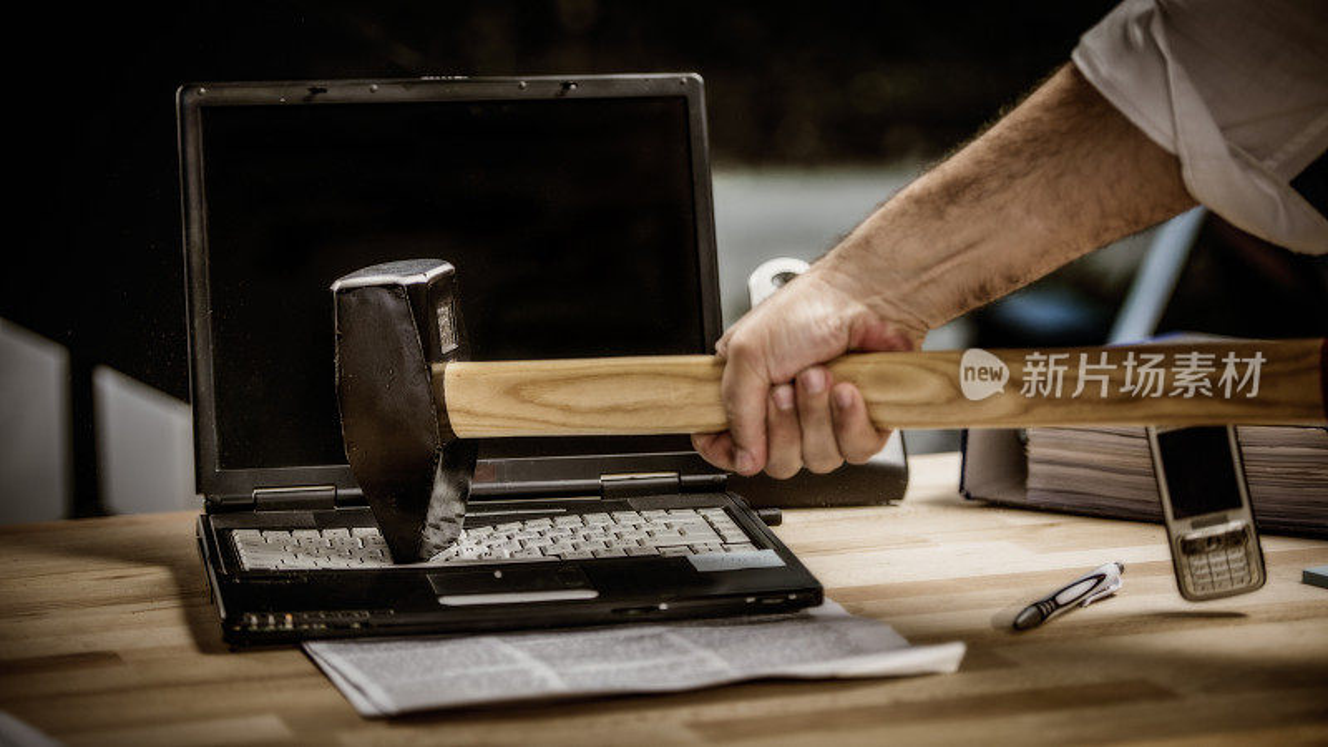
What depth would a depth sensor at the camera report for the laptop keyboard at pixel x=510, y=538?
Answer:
1.23 m
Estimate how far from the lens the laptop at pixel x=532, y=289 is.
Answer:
1.37 m
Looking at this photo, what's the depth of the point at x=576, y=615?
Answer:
1.08 m
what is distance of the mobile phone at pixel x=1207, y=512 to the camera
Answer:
1.12 m
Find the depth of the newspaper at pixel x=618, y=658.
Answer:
1.02 m
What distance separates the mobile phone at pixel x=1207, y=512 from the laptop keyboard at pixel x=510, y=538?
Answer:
0.42 m
